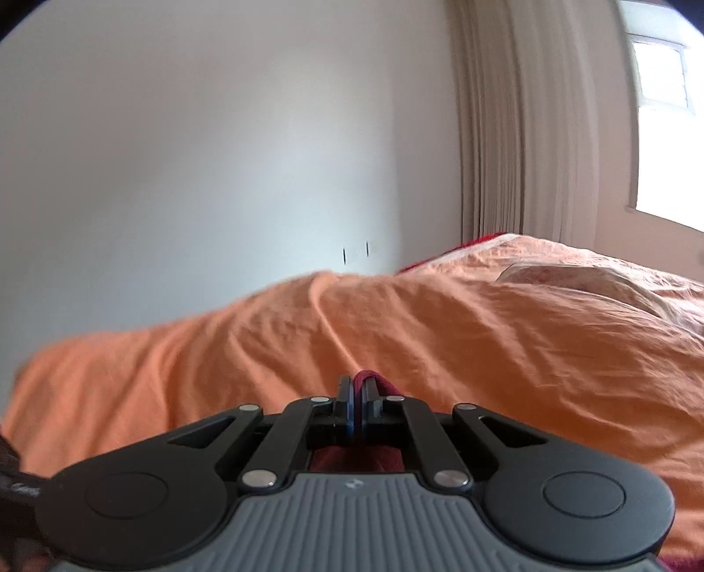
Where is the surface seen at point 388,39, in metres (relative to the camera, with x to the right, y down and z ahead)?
(0.194, -1.684, 1.542)

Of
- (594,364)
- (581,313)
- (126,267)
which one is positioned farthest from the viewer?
(126,267)

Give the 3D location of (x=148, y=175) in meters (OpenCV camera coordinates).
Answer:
(-0.851, -0.536, 1.057)

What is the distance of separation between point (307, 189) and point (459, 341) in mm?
1456

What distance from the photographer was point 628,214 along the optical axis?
1588 millimetres

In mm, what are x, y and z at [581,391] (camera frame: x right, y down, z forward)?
(213, 80, 250)

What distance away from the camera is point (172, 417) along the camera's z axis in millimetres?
273

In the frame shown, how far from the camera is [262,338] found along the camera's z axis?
351 mm

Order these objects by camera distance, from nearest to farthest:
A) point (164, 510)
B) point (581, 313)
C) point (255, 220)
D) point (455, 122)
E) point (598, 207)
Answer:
point (164, 510), point (581, 313), point (255, 220), point (598, 207), point (455, 122)

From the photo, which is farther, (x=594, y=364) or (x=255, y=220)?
(x=255, y=220)

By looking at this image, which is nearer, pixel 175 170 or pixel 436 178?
pixel 175 170

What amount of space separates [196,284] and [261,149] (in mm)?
697

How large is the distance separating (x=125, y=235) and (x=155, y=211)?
0.16m

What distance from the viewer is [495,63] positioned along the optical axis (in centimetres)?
178.1

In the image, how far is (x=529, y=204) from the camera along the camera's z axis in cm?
210.6

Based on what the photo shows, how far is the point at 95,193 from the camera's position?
0.92m

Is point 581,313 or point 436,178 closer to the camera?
point 581,313

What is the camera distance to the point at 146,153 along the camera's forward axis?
101.5 cm

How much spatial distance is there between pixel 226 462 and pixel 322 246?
1.76 metres

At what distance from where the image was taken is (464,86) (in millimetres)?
2051

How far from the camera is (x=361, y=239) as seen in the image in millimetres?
1948

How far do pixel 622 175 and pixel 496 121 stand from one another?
1.02m

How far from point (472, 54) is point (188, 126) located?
2.15 meters
